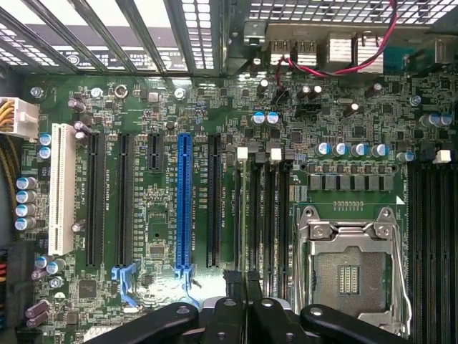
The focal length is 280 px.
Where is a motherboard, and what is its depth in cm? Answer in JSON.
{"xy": [179, 183], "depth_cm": 19.1}
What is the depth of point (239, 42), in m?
0.180
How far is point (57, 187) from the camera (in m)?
0.184
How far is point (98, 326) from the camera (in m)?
0.191
